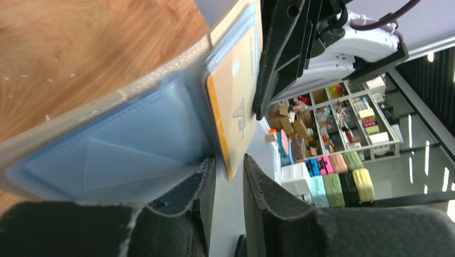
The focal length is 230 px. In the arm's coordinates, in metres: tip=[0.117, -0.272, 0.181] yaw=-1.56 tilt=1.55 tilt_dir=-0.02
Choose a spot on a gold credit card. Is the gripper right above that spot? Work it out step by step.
Gold credit card: pixel (235, 96)
Where the gripper would land: (229, 157)
Error right in the image ≈ -0.027 m (measured parallel to the ground, though from here the point appears right of the landing spot)
Error up in the image ≈ 0.022 m
Image right, in the arm's axes = (cos(yaw), sin(yaw)) = (cos(-1.56), sin(-1.56)) = (0.011, -1.000)
Image up, in the arm's axes = (-sin(yaw), cos(yaw)) = (1.000, 0.011)
Move = error right × image right + error up × image up = -0.027 × (0.011, -1.000) + 0.022 × (1.000, 0.011) = (0.022, 0.027) m
Goal = tip + move = (0.117, -0.272) + (0.022, 0.027) = (0.139, -0.245) m
Length of the move = √(0.022² + 0.027²) = 0.035 m
Lined up (within 0.02 m)? 0.035 ≥ 0.02, so no
